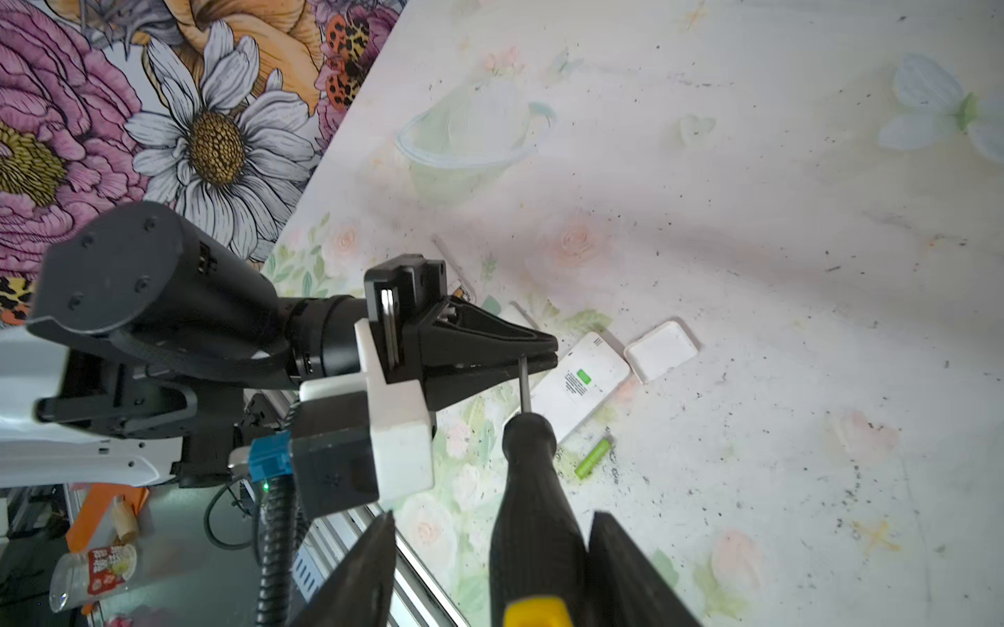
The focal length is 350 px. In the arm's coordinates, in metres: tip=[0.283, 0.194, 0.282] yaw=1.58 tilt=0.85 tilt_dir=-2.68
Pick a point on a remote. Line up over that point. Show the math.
Remote: pixel (585, 379)
Spot straight below the gripper: (619, 464)
Gap right in the picture ~ -0.021 m
Gap up in the picture ~ 0.073 m
Picture right, in the arm's axes = (cos(yaw), sin(yaw)) = (cos(1.58), sin(1.58)) = (-0.009, 1.000)
Picture up, in the arm's axes = (-sin(yaw), cos(yaw)) = (-1.000, -0.009)
Move = gap right * picture right + gap up * picture up = -0.021 * (-0.009, 1.000) + 0.073 * (-1.000, -0.009) = (-0.073, -0.022) m
Target = tip + move = (0.283, 0.194) + (-0.073, -0.022) = (0.210, 0.172) m
Length of the move = sqrt((-0.073)**2 + (-0.022)**2) = 0.076 m
Lined up already (within 0.02 m)? 0.076 >= 0.02, so no
